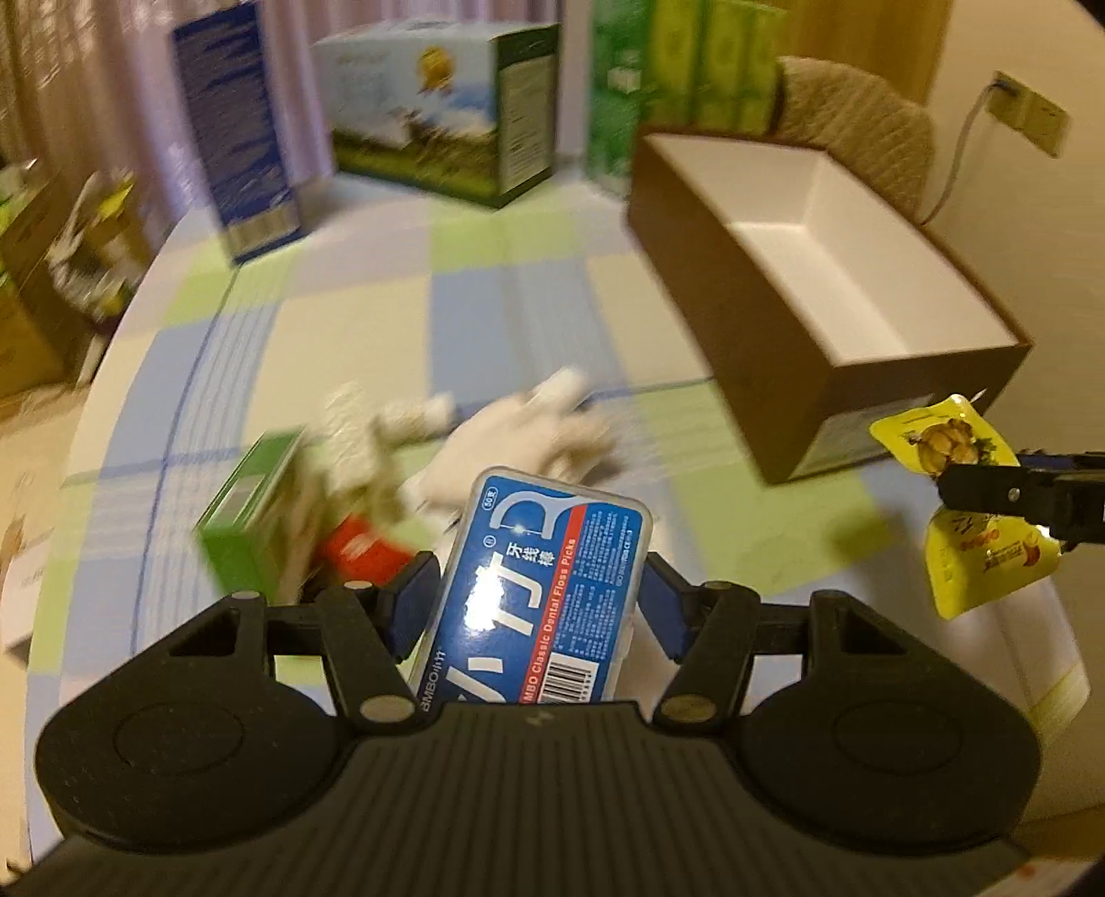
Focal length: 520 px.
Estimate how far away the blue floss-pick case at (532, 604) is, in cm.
14.0
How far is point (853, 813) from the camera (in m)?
0.036
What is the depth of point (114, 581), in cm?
26.1
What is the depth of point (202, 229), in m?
0.530
